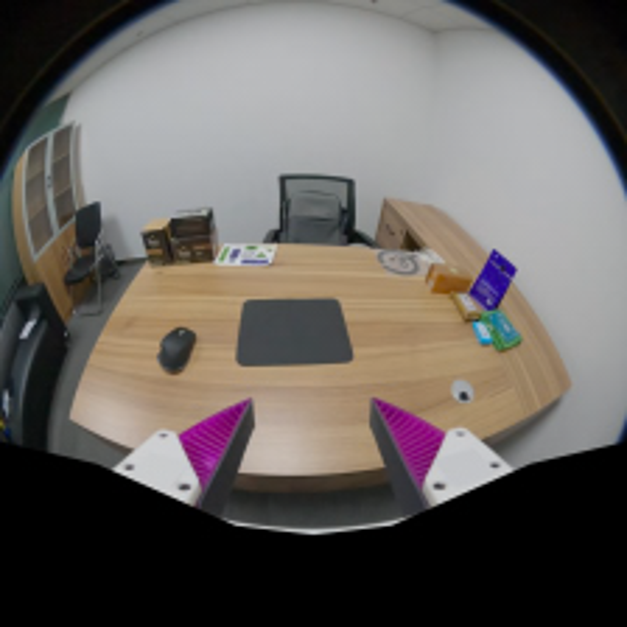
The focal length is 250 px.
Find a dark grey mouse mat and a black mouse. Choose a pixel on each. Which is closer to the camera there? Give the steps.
Dark grey mouse mat: pixel (292, 334), depth ≈ 56.5 cm
Black mouse: pixel (177, 348), depth ≈ 45.5 cm
Depths: 45.5 < 56.5
Answer: black mouse
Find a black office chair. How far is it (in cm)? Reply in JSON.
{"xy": [320, 211], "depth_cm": 117.9}
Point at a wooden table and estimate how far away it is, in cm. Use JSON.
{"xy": [337, 398], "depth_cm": 45.8}
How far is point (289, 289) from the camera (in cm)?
68.5
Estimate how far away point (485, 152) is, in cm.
91.5
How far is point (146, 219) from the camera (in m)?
1.73
